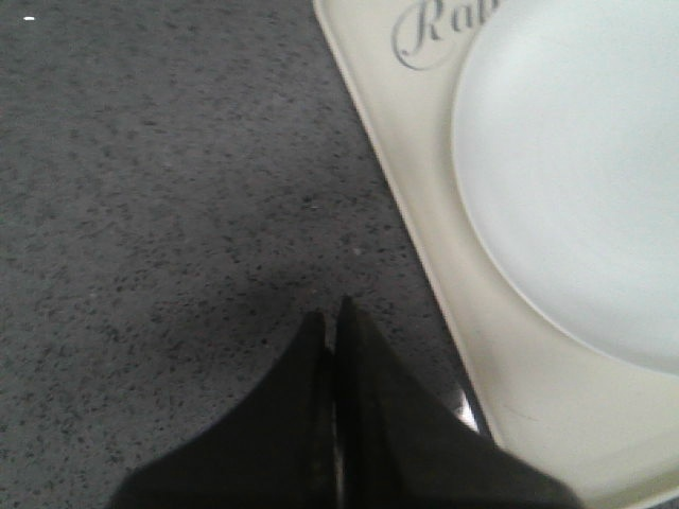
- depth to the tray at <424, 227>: 22.8 centimetres
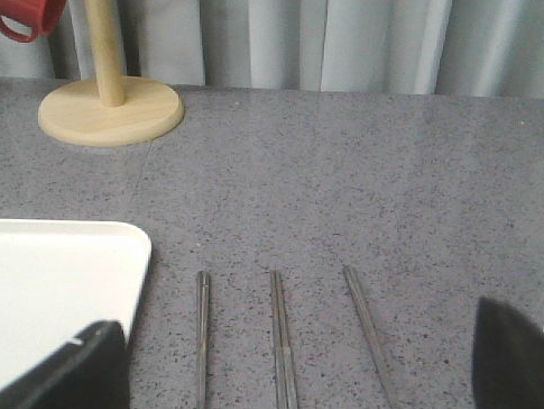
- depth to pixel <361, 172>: 54.0 centimetres
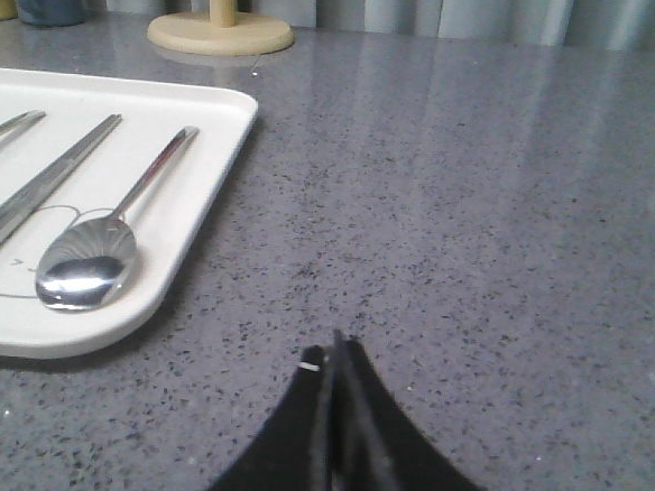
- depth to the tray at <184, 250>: 23.5 centimetres
